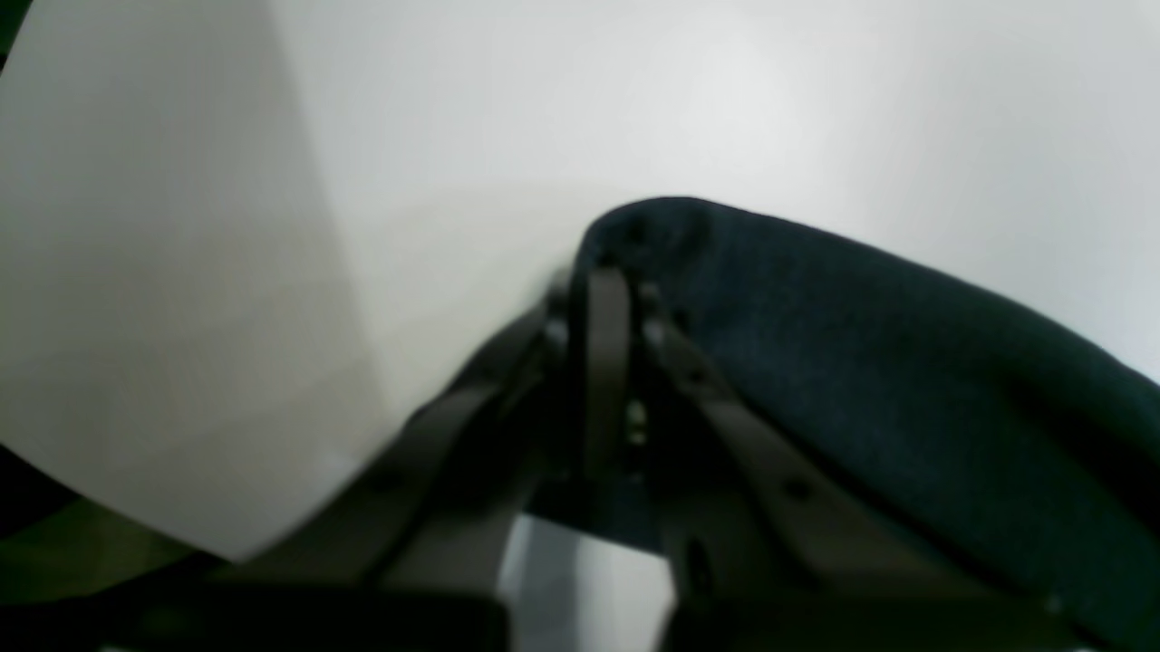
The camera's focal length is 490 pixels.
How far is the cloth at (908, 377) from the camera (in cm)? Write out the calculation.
Physical span ≈ 5.7 cm
Edges: (850, 481), (963, 281)
Span in the image = √((963 − 850)² + (481 − 281)²) = 230 px
Distance from the camera = focal length × physical span ÷ span in the image = 490 × 5.7 ÷ 230 = 12.1 cm
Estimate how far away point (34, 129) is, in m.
0.12
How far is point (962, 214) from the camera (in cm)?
12.4
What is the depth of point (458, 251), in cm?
12.3
